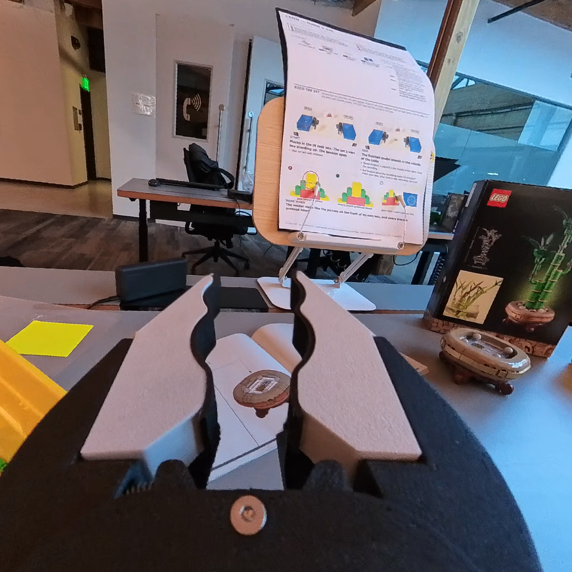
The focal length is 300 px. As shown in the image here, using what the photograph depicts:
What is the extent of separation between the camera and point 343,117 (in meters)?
0.54

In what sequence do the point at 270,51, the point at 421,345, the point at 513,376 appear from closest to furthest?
the point at 513,376 < the point at 421,345 < the point at 270,51

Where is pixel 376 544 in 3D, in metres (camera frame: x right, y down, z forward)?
(0.013, 0.040, 0.046)

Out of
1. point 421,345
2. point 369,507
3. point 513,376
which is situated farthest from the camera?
point 421,345

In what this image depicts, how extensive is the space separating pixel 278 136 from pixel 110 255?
2810 millimetres

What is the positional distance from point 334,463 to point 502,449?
0.37 m

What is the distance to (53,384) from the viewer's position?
0.538ft

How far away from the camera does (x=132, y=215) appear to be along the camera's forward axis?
13.799 feet

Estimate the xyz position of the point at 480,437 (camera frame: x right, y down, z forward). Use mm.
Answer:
(207, 165, 343)

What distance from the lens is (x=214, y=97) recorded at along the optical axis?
390.6 centimetres

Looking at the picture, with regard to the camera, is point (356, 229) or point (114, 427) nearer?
point (114, 427)

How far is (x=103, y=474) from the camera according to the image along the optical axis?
54mm

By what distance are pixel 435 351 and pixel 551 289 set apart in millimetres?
207

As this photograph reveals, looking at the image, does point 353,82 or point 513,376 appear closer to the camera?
point 513,376

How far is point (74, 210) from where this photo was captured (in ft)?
14.04

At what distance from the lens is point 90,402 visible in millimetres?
68

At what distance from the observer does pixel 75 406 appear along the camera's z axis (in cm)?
6.7

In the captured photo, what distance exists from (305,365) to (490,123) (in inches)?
245.76

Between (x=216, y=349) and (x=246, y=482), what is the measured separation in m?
0.19

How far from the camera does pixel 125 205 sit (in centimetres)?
414.4

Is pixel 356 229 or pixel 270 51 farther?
pixel 270 51

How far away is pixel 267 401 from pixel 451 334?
0.29 metres

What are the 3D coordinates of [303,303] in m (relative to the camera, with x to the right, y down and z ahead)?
(0.006, 0.007, 0.111)
